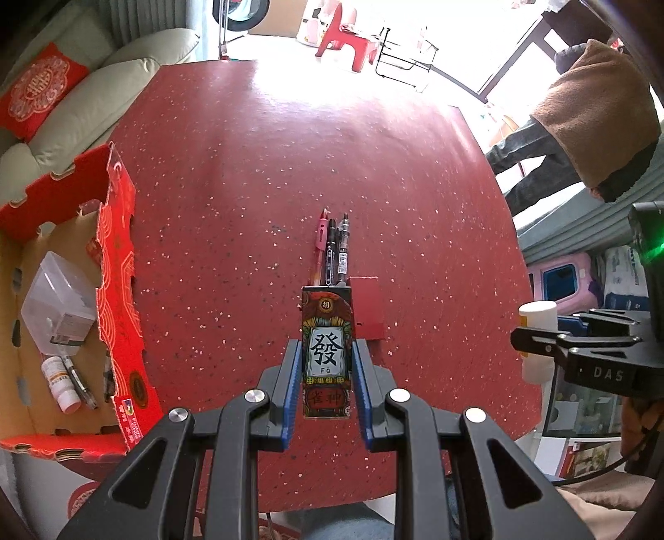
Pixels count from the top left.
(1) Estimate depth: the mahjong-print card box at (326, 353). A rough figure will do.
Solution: 117 mm
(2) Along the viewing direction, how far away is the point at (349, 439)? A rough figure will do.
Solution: 227 mm
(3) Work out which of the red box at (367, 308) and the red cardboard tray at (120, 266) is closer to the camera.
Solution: The red cardboard tray
